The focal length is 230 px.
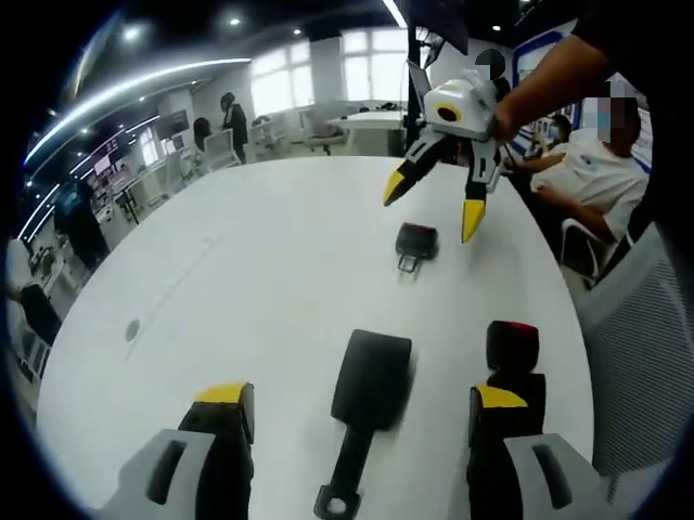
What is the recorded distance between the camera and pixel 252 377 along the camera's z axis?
186 millimetres

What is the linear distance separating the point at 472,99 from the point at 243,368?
36.2cm

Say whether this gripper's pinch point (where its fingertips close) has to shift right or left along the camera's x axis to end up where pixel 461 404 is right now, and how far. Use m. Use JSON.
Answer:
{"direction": "right", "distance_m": 0.083}

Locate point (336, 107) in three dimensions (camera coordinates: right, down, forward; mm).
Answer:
(-423, -3367, 3621)

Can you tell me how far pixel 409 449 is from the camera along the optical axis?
0.452 ft

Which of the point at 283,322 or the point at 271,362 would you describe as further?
the point at 283,322

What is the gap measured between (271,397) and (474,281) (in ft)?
0.834

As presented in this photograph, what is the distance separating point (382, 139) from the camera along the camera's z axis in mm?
2110

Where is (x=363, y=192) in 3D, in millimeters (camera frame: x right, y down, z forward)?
(12, -174, 443)

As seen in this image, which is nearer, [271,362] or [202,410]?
[202,410]

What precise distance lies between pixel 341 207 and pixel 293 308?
8.93 inches

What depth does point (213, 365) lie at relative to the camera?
0.193 meters

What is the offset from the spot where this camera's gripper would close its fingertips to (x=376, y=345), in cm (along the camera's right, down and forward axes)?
(1.1, -0.5, 6.1)

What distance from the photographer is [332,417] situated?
16.1 cm

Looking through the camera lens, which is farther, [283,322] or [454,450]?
[283,322]

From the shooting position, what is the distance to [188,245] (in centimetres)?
36.5

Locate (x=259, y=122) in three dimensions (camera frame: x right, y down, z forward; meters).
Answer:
(-1.990, -3.139, 3.559)

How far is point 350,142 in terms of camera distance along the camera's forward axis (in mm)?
2026

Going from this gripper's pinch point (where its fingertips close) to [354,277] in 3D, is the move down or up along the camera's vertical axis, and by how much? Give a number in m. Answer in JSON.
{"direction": "up", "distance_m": 0.059}

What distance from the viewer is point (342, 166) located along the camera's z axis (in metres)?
0.582

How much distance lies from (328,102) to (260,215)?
15.658ft

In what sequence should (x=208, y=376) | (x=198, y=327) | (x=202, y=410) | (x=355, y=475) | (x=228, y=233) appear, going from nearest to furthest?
(x=202, y=410), (x=355, y=475), (x=208, y=376), (x=198, y=327), (x=228, y=233)

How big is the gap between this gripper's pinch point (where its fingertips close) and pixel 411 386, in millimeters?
81

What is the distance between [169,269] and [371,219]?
1.236ft

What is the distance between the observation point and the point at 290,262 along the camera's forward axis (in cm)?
30.0

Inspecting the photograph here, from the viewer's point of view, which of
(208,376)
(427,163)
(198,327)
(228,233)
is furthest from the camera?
(228,233)

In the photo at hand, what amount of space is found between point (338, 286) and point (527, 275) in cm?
25.6
